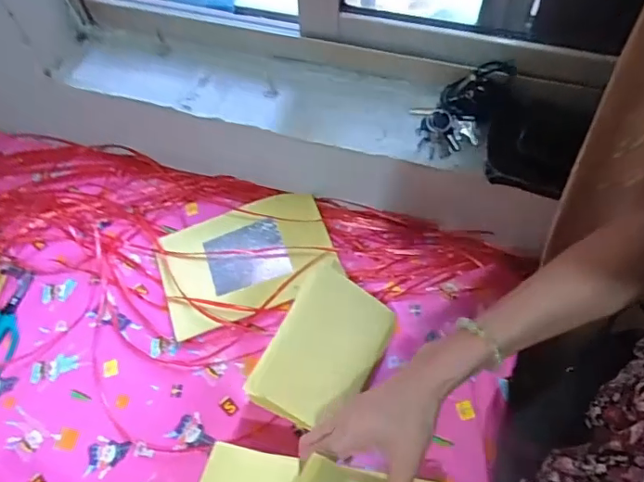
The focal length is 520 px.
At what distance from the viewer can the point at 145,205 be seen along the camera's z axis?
0.783 meters

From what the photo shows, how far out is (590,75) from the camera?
0.576 metres

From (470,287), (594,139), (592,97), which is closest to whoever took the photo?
(594,139)

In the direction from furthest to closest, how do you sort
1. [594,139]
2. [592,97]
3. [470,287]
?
[470,287] > [592,97] > [594,139]

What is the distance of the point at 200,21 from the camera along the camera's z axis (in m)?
0.713

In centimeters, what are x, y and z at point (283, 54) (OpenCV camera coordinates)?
(-5.2, -25.1, 69.6)

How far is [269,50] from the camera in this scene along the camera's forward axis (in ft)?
2.297

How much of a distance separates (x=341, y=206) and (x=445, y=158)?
0.178m

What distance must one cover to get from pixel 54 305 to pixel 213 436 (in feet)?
0.968

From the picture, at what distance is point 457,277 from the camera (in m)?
0.674

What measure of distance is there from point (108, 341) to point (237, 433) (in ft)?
0.706

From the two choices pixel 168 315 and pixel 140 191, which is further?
pixel 140 191

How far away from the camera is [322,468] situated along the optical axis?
1.320 feet

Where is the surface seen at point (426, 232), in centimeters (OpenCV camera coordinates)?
(14.4, -1.2, 71.3)

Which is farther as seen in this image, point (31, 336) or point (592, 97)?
point (31, 336)

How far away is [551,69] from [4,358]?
75.7 centimetres

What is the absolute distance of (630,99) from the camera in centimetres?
37.9

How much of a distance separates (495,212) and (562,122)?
12.9 cm

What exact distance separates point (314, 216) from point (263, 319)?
16.5cm

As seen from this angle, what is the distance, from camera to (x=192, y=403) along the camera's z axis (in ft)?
2.046

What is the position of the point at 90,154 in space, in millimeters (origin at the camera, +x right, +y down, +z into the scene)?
(-376, -141, 843)

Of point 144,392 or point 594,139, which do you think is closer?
point 594,139

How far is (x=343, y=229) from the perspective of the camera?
0.729 meters
